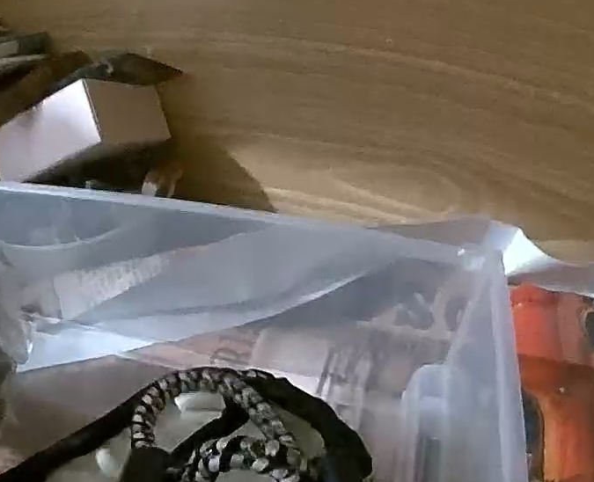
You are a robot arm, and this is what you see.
What depth does the camera see the surface at column 45, row 310 at, in millimetres? -> 241 mm or so.
Please give distance of the surface at column 47, row 321 from the surface at column 487, row 213. In millimetres, please. -> Roughly 230 mm in a straight line.
Give the depth of the surface at column 147, row 151 relative to the camera. In millimetres, please. -> That's 287 mm.
